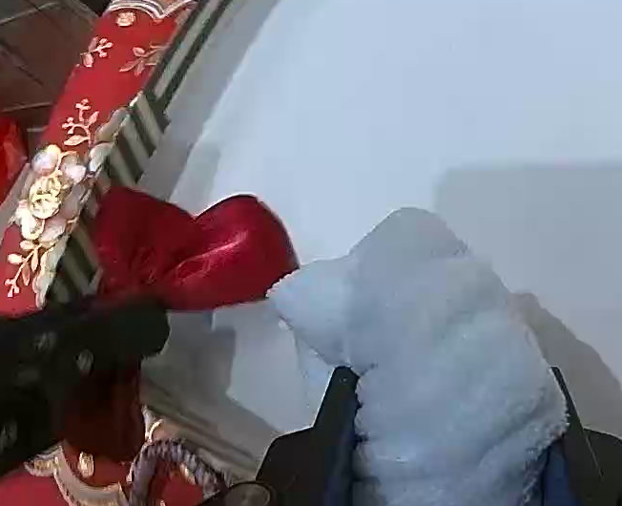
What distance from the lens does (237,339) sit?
0.209m

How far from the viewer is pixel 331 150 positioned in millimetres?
216

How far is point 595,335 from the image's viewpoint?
5.67 inches

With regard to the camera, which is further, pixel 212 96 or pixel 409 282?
pixel 212 96

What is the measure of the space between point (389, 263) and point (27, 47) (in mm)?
1666

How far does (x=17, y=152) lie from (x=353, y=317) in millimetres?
2485

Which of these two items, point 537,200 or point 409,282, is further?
point 537,200

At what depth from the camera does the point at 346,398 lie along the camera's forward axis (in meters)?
0.103

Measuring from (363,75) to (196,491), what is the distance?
0.552 feet

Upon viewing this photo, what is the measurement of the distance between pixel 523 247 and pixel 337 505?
10.5 centimetres

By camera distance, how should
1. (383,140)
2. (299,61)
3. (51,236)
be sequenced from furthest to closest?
(51,236), (299,61), (383,140)

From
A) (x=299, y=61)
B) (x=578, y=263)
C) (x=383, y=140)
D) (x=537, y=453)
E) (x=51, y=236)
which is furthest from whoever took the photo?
(x=51, y=236)

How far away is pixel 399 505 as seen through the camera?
0.094 m

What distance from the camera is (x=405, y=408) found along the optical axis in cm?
9.7

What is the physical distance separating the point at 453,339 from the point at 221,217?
118mm

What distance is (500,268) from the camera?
0.165 meters

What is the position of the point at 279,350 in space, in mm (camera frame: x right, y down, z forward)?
(-11, 33, 198)

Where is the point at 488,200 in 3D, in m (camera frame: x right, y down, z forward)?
(0.054, -0.016, 0.174)

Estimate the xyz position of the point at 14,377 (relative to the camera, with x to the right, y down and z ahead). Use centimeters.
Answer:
(-7.1, 2.9, 12.4)

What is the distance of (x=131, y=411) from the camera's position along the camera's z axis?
186mm

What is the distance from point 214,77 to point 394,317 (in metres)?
0.189

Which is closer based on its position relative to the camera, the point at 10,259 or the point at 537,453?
the point at 537,453

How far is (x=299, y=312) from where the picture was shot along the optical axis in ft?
0.408
